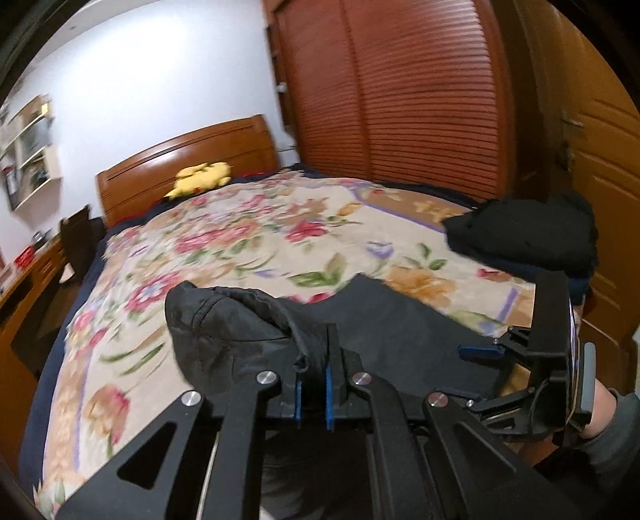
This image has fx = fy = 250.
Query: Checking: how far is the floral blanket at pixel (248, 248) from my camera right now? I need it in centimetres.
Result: approx. 74 centimeters
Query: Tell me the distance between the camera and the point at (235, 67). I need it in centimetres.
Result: approx. 146 centimeters
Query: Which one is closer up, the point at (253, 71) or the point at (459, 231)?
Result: the point at (459, 231)
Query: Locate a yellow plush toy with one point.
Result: (201, 178)
